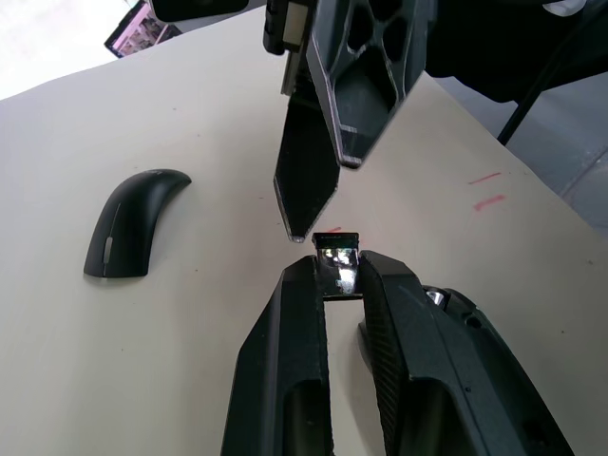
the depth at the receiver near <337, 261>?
3.9in
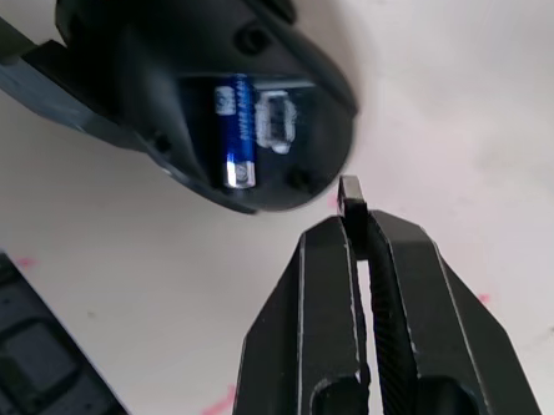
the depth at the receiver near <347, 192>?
4.2in
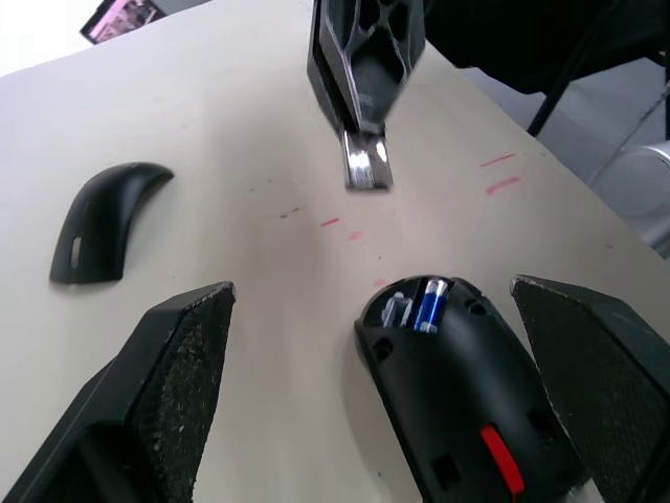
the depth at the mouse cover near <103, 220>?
10.7in
